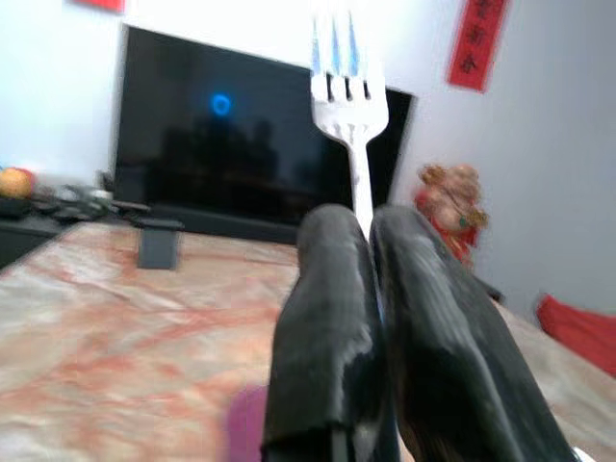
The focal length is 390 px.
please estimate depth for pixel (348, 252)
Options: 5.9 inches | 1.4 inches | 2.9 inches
2.9 inches
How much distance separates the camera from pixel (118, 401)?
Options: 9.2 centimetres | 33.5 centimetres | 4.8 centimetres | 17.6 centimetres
33.5 centimetres
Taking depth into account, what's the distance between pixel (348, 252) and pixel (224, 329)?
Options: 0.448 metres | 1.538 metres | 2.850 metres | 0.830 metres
0.448 metres
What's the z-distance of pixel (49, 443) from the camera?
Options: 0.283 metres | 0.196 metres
0.283 metres
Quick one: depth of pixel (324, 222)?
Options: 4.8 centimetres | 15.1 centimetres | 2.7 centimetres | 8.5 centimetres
8.5 centimetres
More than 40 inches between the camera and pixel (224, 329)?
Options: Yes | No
No
